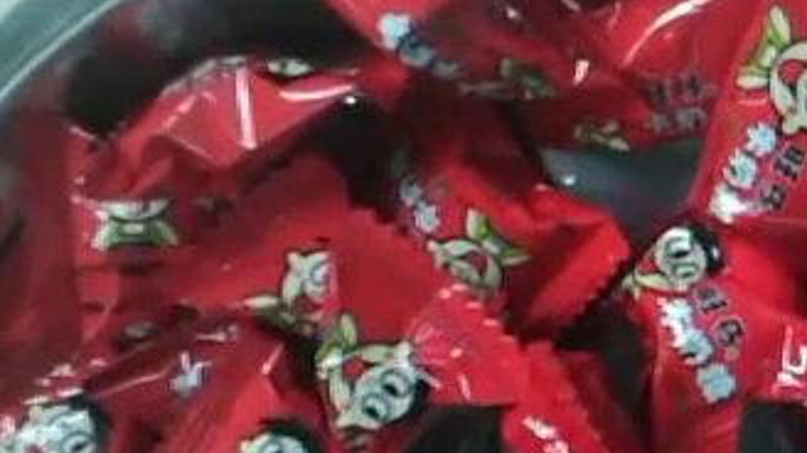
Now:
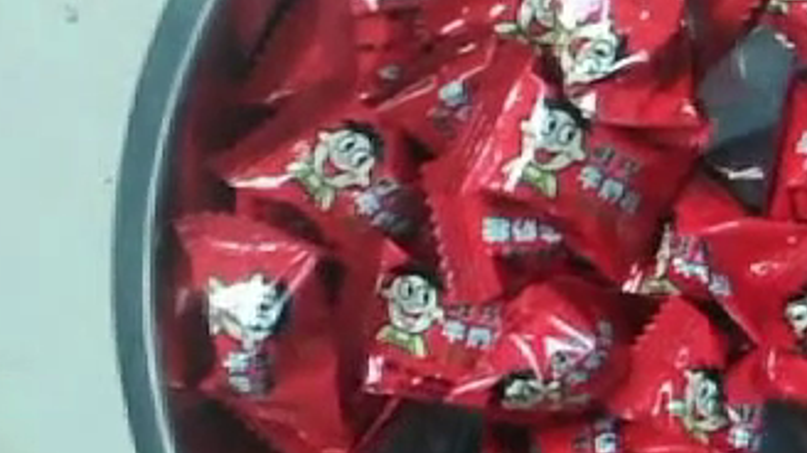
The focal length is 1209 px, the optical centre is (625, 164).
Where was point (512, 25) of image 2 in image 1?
[274, 300]
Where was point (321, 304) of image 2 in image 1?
out of view
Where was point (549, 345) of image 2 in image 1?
out of view
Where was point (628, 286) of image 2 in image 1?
out of view
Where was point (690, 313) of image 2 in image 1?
out of view
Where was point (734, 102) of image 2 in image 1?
hidden
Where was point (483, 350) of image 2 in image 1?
out of view
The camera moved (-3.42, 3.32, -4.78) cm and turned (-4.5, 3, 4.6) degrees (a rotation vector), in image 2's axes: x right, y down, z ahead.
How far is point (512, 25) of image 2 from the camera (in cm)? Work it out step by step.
In image 1: (274, 300)
Lens distortion: small
Without the rotation = (274, 300) rotated by (4.5, -3, -4.6) degrees = (215, 236)
Parallax in x = 215 - 512 = -297 px
Pixels from centre = 215 - 625 = -410 px
Depth = (focal length * move right - pixels from centre * move ahead) / parallax = (1209 * (-3.42) - (-410) * (-4.78)) / (-297) = (-4134.78 - 1959.8) / (-297) = -6094.58 / (-297) = 20.5 cm
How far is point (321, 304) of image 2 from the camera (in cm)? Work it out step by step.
In image 1: out of view, so can't triangulate
Estimated depth ~ 21.3 cm
